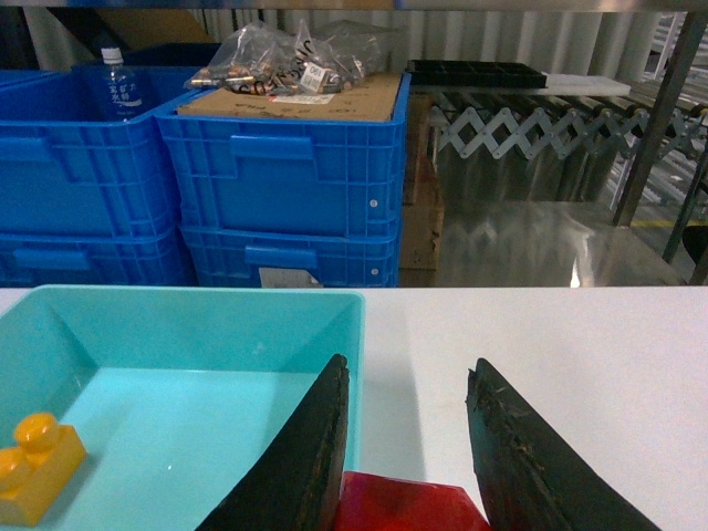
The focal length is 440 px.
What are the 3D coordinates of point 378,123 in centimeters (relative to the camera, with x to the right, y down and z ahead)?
(2.3, -18.7, 54.2)

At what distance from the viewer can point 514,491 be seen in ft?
0.24

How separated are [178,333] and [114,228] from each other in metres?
0.26

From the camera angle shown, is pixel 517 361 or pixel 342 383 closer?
pixel 342 383

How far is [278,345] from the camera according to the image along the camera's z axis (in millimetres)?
437

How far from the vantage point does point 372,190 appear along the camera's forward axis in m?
0.58

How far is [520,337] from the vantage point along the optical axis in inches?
20.40

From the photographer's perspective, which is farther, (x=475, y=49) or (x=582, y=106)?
(x=475, y=49)

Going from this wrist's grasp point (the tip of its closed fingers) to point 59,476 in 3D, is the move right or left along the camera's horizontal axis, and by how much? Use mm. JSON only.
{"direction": "left", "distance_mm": 238}

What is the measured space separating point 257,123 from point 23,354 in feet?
1.14

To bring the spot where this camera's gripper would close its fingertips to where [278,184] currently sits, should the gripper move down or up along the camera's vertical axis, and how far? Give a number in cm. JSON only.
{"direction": "up", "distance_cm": 14.6}

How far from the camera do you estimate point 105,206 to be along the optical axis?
0.59 m

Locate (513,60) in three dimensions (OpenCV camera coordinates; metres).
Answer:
(0.653, -0.920, 1.876)

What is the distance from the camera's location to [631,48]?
1.85 meters

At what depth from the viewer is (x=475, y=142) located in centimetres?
141.9

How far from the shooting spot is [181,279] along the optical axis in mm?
689

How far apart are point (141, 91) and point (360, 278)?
588 mm

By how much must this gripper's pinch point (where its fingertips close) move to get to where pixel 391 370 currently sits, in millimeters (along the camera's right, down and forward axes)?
(23, 76, 367)

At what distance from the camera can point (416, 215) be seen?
1031mm

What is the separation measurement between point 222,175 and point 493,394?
571 millimetres

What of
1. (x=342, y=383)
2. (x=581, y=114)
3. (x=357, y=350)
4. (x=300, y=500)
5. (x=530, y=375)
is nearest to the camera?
(x=300, y=500)

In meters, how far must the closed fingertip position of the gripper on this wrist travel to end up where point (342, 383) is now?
0.02

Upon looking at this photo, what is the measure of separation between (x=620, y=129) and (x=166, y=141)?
1.40 m

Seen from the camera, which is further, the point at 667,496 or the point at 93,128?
the point at 93,128

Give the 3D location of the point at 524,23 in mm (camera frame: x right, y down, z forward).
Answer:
(669, -1027, 1790)

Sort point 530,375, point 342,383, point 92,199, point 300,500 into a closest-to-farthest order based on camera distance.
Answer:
point 300,500
point 342,383
point 530,375
point 92,199

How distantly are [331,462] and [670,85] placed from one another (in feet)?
4.60
